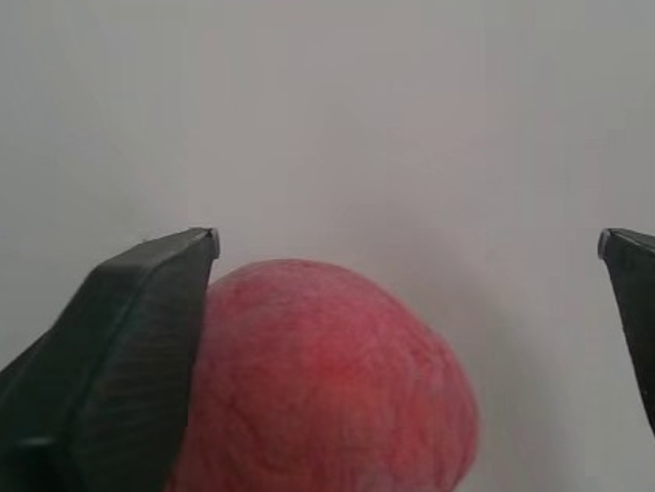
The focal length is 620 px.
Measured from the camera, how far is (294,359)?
0.281 feet

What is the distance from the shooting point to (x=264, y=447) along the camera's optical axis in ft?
0.270

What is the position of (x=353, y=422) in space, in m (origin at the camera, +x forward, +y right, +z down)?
(0.085, 0.004, 0.024)

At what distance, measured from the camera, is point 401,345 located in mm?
95

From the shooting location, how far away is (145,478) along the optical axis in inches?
2.79

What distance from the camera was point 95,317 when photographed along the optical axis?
0.221 ft

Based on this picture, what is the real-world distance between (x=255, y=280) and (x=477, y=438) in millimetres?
42

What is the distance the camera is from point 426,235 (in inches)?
5.42

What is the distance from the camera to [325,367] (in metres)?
0.087

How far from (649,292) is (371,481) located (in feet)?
0.152

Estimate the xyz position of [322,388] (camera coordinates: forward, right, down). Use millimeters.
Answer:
(85, -1, 19)

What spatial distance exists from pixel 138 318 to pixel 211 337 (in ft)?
0.073

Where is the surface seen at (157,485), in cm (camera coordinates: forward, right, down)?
(7.3, -1.9, 2.7)

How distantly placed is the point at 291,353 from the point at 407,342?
0.066ft

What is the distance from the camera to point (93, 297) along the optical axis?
0.231 feet

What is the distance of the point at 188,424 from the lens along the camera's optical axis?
86mm
